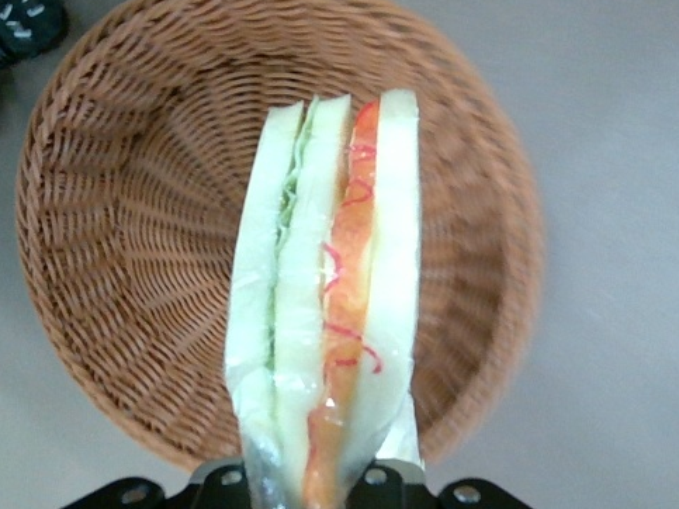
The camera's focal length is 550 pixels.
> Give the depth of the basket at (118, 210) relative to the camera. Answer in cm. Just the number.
35.4
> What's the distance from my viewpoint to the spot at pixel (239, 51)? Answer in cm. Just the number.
30.6
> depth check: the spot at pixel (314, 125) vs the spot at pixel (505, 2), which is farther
spot at pixel (505, 2)
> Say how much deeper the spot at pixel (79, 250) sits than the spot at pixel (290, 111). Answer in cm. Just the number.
18.2
